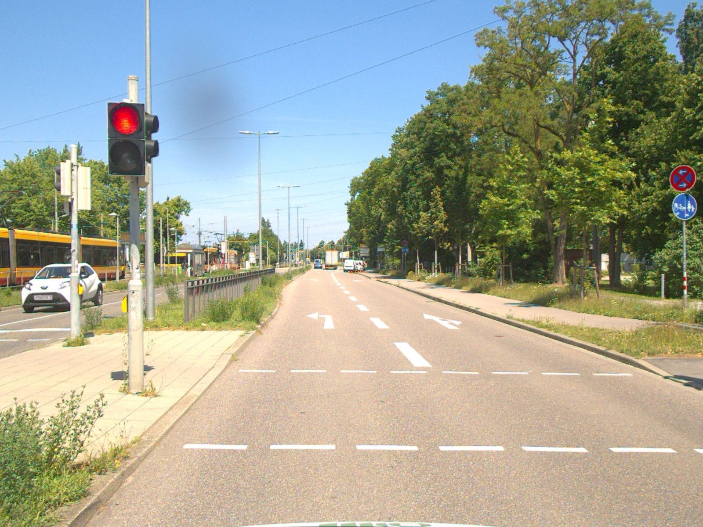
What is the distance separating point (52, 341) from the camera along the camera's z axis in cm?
1388

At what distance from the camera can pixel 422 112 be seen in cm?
6304

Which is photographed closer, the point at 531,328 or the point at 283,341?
the point at 283,341

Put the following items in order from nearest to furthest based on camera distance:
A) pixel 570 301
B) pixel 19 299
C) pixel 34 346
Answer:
1. pixel 34 346
2. pixel 570 301
3. pixel 19 299

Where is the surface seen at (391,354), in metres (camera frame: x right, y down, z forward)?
(0.64, 1.41, 11.57)

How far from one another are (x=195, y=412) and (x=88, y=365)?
3163 mm

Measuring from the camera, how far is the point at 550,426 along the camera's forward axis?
6.69m

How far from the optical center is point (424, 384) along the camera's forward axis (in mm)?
8866

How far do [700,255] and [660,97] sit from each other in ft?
40.7

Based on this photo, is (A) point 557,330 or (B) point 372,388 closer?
(B) point 372,388

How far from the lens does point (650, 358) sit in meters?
10.7

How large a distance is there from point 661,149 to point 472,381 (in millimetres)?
29160

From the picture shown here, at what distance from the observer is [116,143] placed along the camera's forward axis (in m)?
7.31

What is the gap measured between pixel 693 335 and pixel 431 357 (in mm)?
4371

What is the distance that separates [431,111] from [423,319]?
153ft

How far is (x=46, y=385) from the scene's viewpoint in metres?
7.88

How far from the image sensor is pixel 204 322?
15.2 m

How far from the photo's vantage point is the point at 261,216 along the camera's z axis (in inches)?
1639

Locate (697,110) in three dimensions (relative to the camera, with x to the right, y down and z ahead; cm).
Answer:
(1465, -616, 3029)

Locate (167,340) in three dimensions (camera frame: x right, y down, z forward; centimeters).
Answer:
(-325, 129, 1248)

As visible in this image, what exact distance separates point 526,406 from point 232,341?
6310mm

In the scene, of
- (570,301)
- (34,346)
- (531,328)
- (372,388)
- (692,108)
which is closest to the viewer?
(372,388)

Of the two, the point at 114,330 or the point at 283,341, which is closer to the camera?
the point at 283,341
